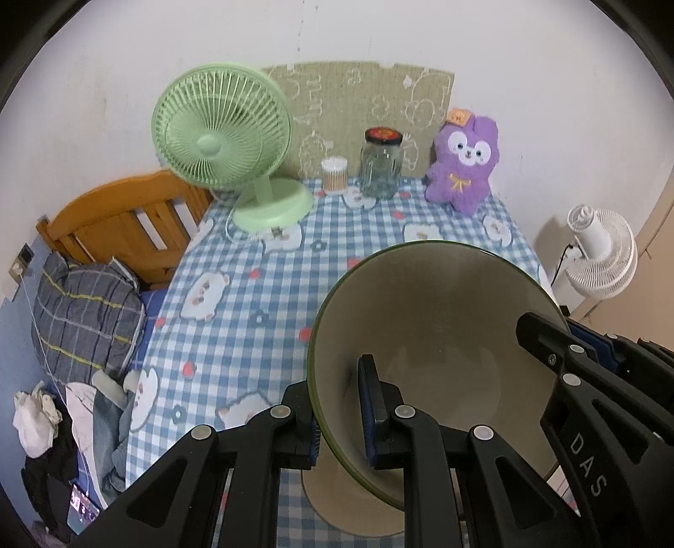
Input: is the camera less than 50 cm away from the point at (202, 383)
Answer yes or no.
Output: Yes
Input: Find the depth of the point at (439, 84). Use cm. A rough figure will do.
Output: 36
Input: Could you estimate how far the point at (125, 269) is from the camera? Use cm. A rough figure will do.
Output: 71
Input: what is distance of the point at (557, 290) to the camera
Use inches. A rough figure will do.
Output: 37
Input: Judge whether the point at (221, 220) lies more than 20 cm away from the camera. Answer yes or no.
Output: Yes
